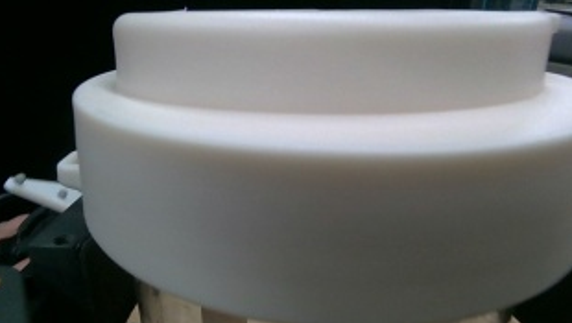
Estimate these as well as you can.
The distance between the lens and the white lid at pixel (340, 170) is 4.5 cm.
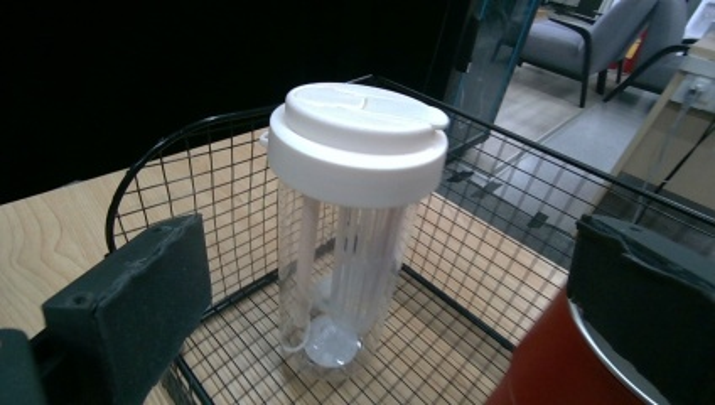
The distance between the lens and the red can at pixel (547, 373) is 15.9 cm.
